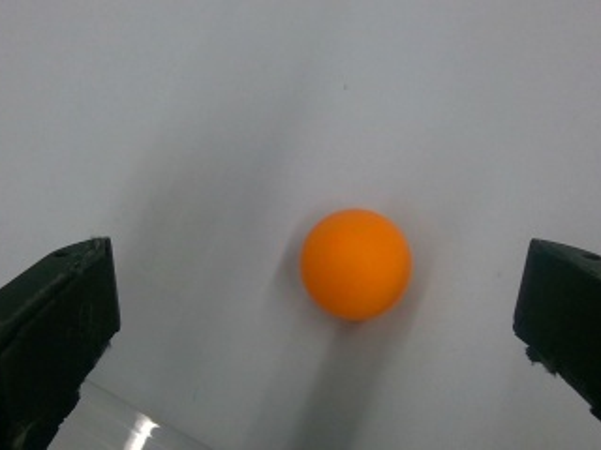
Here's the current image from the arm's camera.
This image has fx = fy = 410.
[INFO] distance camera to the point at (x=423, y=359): 15.8 centimetres
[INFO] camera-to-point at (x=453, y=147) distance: 17.5 centimetres
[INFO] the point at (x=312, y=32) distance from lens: 19.7 centimetres
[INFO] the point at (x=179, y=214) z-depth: 18.4 centimetres
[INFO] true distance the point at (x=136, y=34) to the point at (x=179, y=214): 10.5 centimetres
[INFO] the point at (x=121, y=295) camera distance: 17.8 centimetres
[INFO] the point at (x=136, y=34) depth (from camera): 21.0 centimetres
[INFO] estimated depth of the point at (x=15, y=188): 19.8 centimetres
